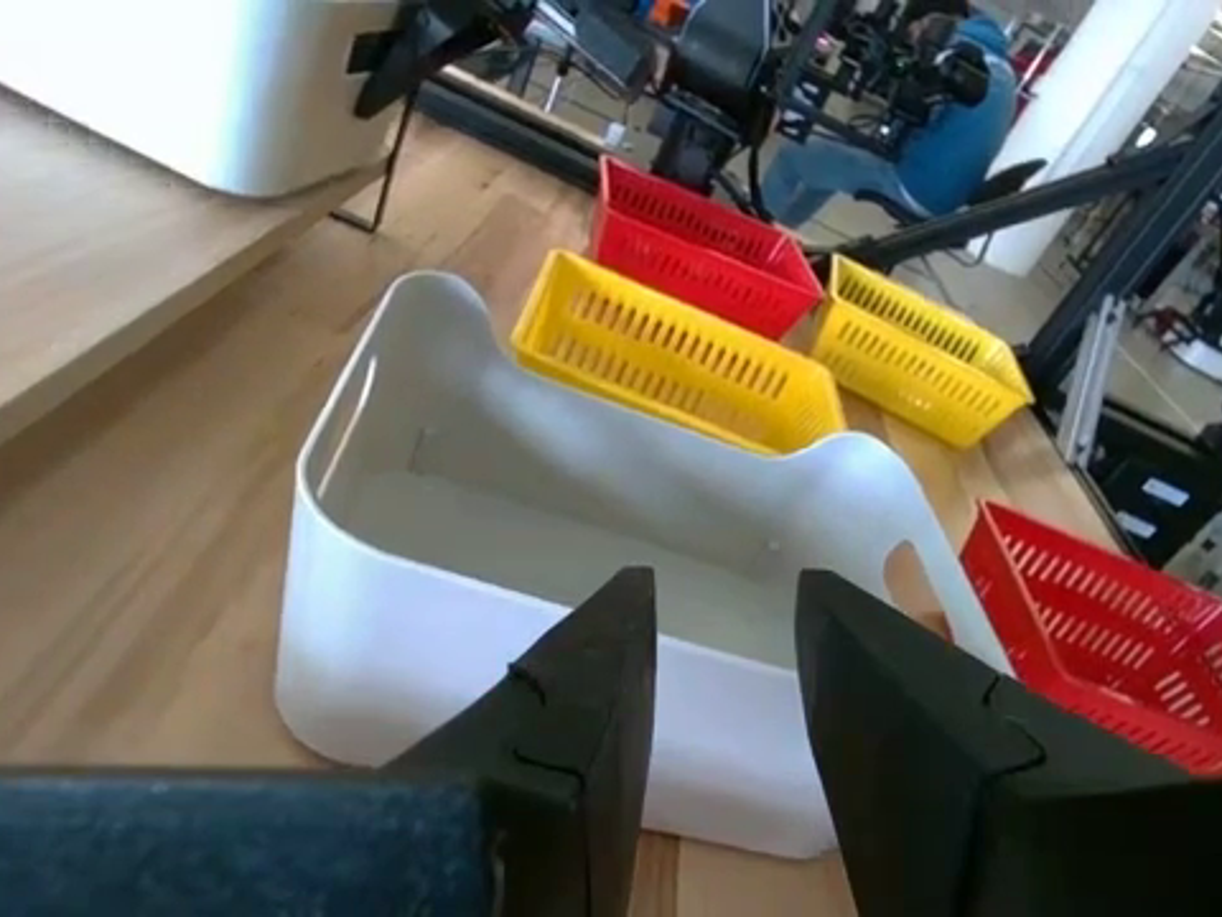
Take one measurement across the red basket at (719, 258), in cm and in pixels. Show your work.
True size ≈ 14.9 cm
Opposite edges: (596, 207), (818, 302)
Size in pixels = sqrt((818 - 596)^2 + (302 - 207)^2) = 241 px
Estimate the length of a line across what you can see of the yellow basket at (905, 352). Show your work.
True size ≈ 14.5 cm
Opposite edges: (826, 310), (1014, 411)
Size in pixels = sqrt((1014 - 826)^2 + (411 - 310)^2) = 213 px
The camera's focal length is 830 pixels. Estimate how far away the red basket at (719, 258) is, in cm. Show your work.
Distance from the camera = focal length * true size / size in pixels = 830 * 14.9 / 241 = 51.3 cm
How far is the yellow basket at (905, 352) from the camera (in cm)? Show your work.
Distance from the camera = focal length * true size / size in pixels = 830 * 14.5 / 213 = 56.5 cm
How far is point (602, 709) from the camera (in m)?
0.067
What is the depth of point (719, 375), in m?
0.432
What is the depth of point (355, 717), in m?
0.203
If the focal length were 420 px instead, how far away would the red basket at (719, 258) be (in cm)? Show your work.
Distance from the camera = focal length * true size / size in pixels = 420 * 14.9 / 241 = 26.0 cm
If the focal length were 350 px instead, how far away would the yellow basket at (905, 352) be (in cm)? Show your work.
Distance from the camera = focal length * true size / size in pixels = 350 * 14.5 / 213 = 23.8 cm
